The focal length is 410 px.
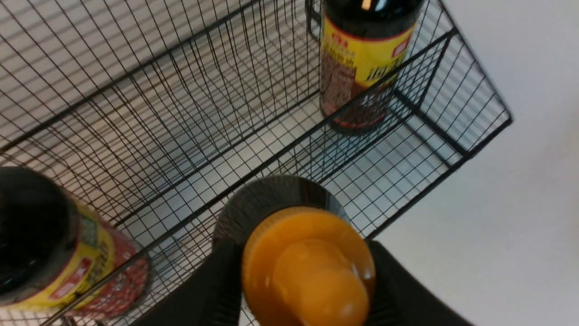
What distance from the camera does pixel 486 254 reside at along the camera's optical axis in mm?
391

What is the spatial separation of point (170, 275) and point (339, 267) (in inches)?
13.13

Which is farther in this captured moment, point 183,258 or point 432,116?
point 432,116

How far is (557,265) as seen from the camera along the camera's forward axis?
1.275 feet

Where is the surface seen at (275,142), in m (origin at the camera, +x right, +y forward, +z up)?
(-0.017, 0.431, 0.027)

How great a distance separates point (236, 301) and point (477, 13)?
0.515 m

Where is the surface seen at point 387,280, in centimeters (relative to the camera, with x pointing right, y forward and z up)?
(2.1, 9.1, -2.5)

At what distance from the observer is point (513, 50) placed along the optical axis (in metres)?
0.481

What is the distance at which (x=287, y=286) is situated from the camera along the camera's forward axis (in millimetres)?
82

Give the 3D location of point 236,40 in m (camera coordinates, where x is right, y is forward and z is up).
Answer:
(-0.064, 0.477, 0.149)

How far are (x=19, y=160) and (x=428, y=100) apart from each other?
1.402 feet

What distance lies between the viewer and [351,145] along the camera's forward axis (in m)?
0.430

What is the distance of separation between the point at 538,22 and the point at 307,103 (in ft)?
1.003

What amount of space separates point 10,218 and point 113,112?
0.284 meters

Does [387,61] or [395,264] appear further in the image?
[387,61]

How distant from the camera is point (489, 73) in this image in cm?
46.9

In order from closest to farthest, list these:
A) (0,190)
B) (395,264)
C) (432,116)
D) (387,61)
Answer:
1. (395,264)
2. (0,190)
3. (387,61)
4. (432,116)

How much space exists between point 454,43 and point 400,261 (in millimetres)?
269

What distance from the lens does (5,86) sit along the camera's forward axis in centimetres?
36.5

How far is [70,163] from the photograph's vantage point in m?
0.418

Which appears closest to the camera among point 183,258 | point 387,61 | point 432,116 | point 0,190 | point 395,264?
point 395,264

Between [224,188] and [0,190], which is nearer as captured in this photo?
[0,190]

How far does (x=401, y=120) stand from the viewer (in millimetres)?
435
